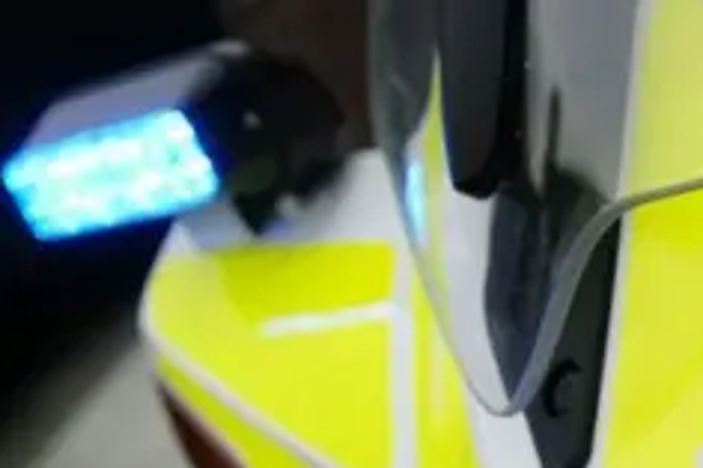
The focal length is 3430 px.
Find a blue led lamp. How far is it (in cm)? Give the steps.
Pixel: (177, 144)
Edge pixels: (4, 183), (338, 111)
Span in the image = sqrt((338 - 4)**2 + (183 - 111)**2) = 342 px
True span ~ 14.5 cm
Distance from the camera = focal length * true span / span in the image = 3430 * 14.5 / 342 = 145.4 cm
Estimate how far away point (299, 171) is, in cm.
145.8
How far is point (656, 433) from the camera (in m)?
1.209
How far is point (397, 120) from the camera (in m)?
1.353
